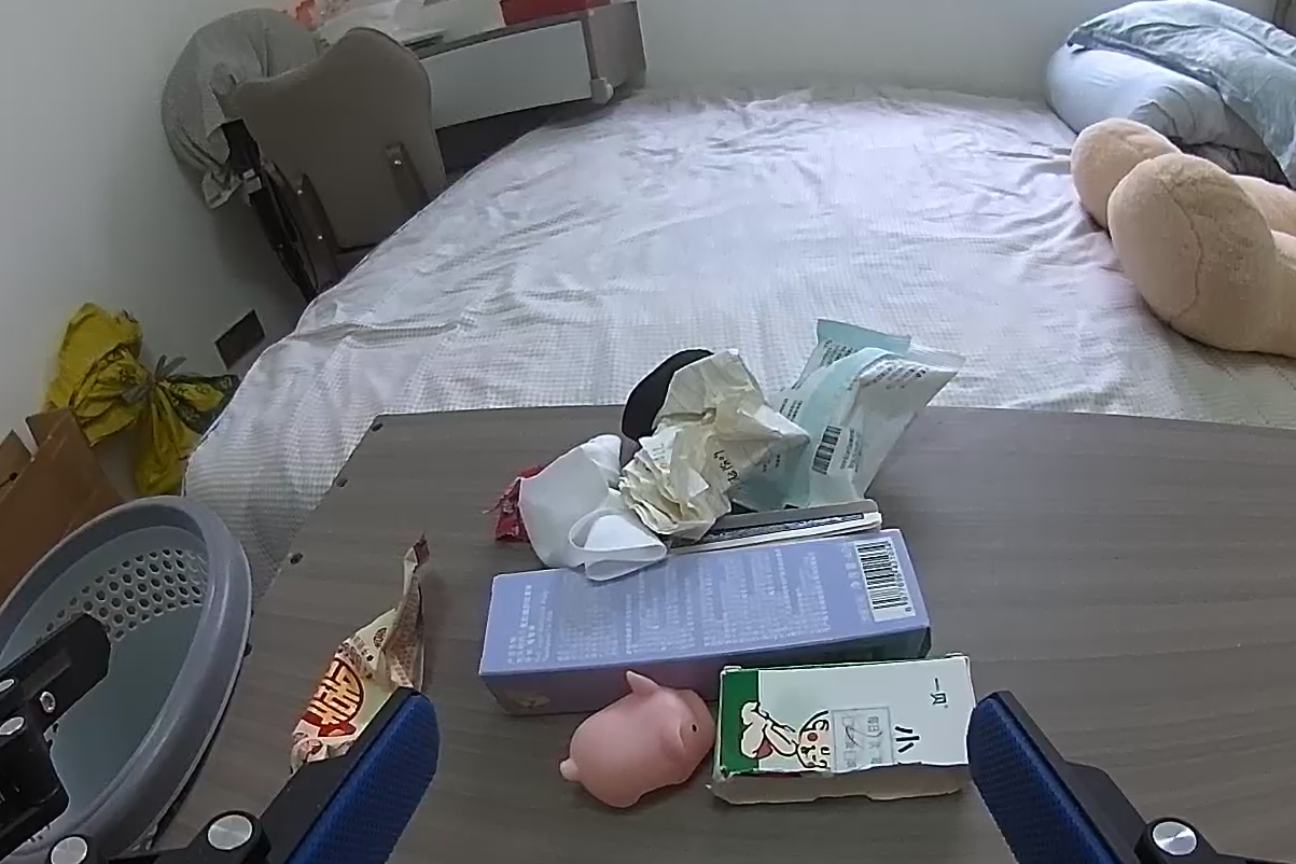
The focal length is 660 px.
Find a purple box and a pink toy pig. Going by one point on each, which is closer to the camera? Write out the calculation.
Purple box: pixel (704, 619), depth ≈ 21.6 cm
Pink toy pig: pixel (638, 743), depth ≈ 19.4 cm
Comparison: 19.4 < 21.6
Answer: pink toy pig
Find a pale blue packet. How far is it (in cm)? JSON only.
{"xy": [844, 426], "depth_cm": 26.8}
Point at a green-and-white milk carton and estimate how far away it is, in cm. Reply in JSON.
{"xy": [844, 733], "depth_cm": 18.6}
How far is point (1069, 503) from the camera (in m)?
0.272
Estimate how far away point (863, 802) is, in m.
0.196
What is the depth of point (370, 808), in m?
0.084
